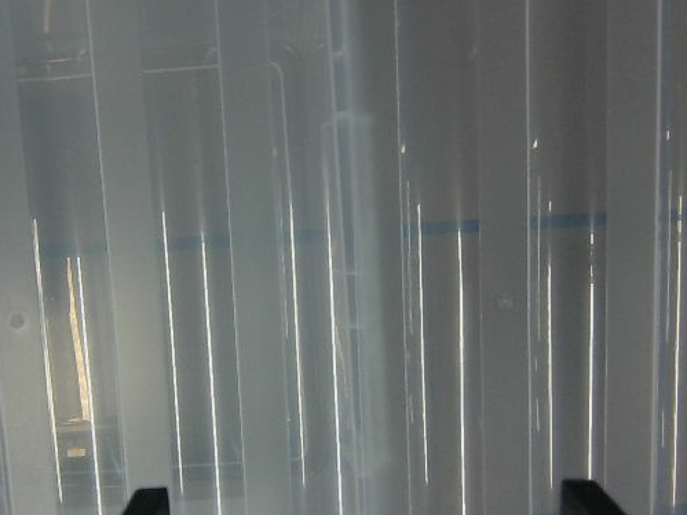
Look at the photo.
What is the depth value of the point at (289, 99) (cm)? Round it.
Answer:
roughly 48 cm
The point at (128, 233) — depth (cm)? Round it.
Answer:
roughly 49 cm
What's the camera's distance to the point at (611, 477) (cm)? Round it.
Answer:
roughly 53 cm
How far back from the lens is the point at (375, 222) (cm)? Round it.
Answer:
roughly 50 cm
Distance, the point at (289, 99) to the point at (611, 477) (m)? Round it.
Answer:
roughly 0.39 m
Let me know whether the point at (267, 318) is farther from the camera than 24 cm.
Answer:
yes
